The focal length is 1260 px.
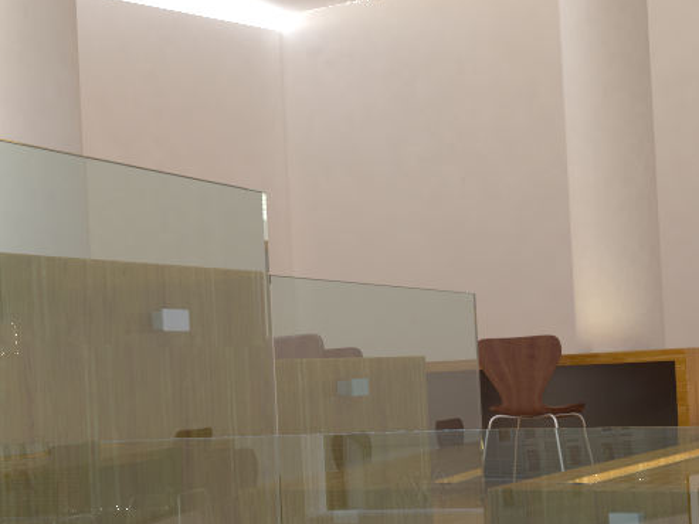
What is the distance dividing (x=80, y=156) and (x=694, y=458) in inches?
70.1

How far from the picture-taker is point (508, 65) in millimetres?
8418

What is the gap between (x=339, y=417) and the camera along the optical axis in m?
2.75

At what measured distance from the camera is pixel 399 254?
28.8ft

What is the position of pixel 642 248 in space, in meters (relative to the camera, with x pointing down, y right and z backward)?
(-0.06, 1.42, -6.15)

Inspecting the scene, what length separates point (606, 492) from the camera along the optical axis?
3.22m

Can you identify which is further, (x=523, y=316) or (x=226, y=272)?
(x=523, y=316)

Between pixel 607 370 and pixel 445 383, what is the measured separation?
2947mm

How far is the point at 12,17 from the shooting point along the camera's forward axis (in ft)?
15.2

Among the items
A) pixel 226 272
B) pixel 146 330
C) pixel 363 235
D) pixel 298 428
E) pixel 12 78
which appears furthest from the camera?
pixel 363 235

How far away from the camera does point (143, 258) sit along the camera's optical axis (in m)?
2.18

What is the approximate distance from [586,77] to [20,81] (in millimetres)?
2873

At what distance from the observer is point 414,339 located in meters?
3.13

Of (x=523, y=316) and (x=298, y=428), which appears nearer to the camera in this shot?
(x=298, y=428)

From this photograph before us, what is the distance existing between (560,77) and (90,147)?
9.90 ft

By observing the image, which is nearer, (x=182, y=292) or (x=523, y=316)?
(x=182, y=292)

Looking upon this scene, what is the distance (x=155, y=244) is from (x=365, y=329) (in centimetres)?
81

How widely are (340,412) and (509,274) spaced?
567cm

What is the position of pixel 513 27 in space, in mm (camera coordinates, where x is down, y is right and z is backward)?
(-1525, 1071, -8405)

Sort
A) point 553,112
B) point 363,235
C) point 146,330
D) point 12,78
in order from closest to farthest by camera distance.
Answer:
point 146,330, point 12,78, point 553,112, point 363,235

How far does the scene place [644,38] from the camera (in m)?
6.30

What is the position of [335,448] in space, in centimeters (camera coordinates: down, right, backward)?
(41, -3, -272)

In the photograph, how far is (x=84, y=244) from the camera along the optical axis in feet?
6.68
